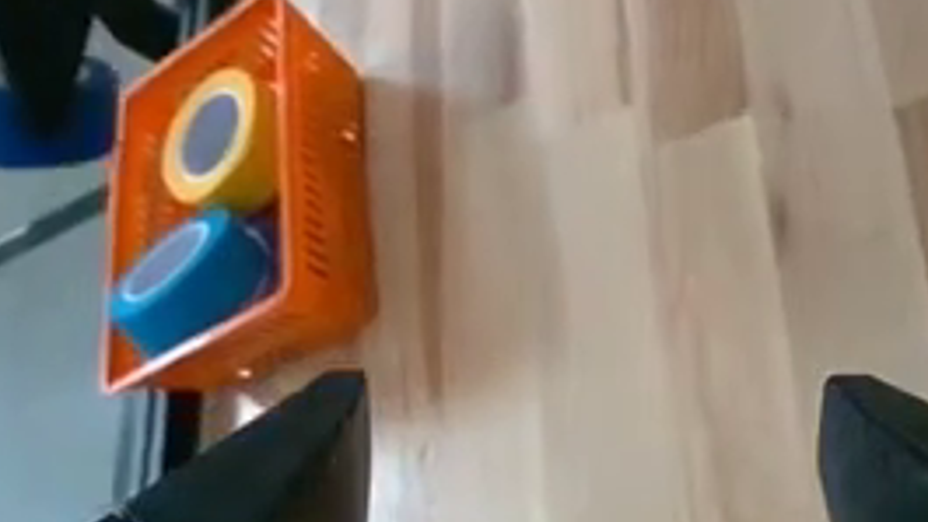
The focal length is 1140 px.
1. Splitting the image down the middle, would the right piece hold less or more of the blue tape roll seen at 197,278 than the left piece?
Less.
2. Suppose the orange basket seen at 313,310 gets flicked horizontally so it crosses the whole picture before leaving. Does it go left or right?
Right.
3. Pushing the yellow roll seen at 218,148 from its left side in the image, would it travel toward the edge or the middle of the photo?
The middle.
